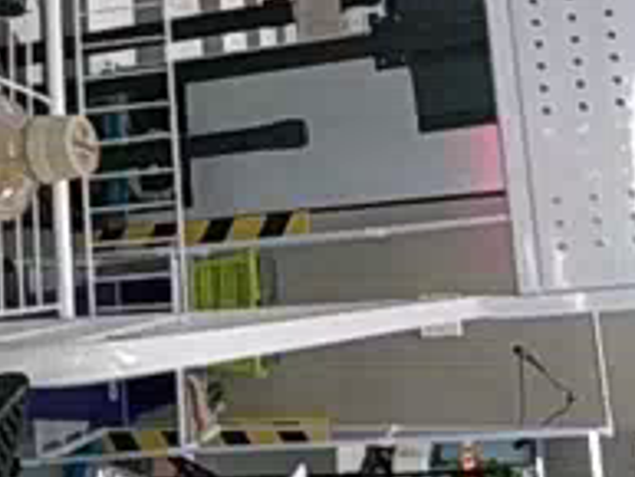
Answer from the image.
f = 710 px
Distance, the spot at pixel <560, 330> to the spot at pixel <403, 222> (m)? 0.532 m
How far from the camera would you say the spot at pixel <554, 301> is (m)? 0.487 m
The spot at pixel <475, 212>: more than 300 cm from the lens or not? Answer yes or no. no
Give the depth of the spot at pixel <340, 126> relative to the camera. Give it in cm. 219.2 cm
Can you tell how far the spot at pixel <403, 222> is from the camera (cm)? 212.6 cm
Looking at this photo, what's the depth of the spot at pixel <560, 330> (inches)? 75.6 in
